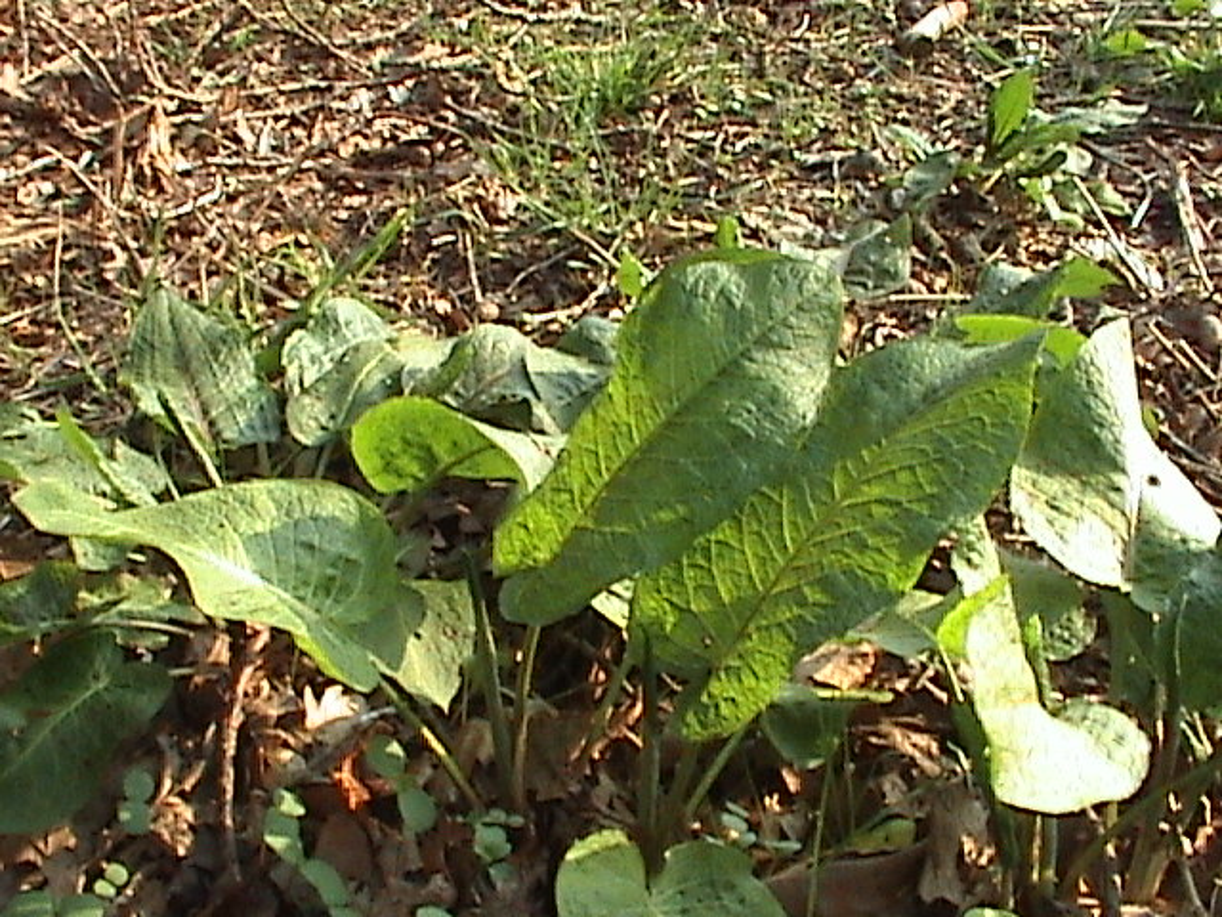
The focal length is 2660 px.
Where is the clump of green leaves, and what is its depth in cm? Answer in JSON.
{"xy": [1051, 149], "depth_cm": 157.4}
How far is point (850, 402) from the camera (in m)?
0.99
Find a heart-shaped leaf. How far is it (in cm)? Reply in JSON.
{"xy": [258, 558], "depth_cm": 100.6}
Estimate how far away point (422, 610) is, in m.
1.06
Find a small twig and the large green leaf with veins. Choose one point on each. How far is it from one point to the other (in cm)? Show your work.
Small twig: pixel (231, 744), depth ≈ 109.3 cm
Large green leaf with veins: pixel (837, 520), depth ≈ 98.9 cm
Gap in the image plane ≈ 25.7 cm
Depth gap = 109.3 - 98.9 = 10.4 cm
Total distance = √(gap in the image plane² + depth gap²) = √(25.7² + 10.4²) = 27.7 cm
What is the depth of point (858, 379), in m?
0.99
